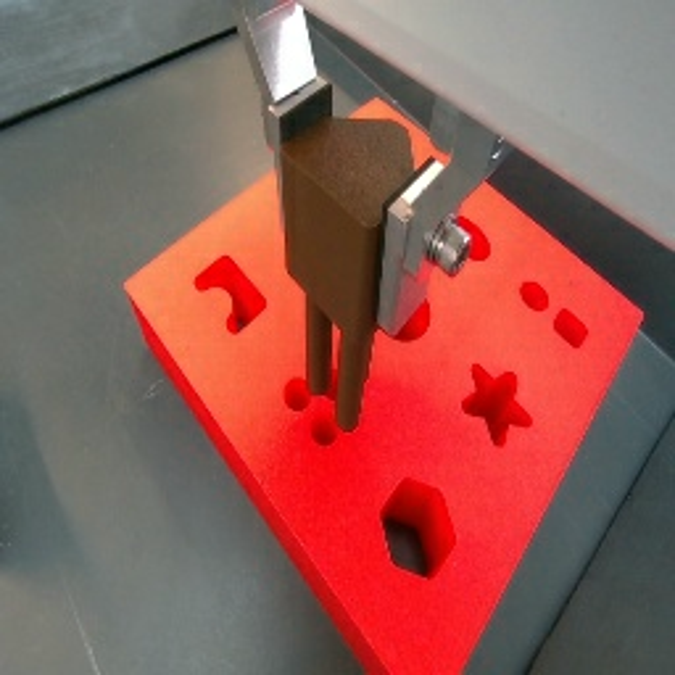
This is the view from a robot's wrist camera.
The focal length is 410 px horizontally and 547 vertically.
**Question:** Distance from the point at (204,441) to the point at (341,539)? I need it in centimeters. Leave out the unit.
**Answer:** 11.0

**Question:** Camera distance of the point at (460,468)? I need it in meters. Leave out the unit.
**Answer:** 0.207

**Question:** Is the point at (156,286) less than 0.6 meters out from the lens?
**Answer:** Yes

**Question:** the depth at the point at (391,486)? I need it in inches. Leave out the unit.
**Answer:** 7.9

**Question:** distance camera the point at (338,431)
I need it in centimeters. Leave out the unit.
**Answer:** 21.2

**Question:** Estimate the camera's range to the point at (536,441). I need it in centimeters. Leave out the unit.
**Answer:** 21.6

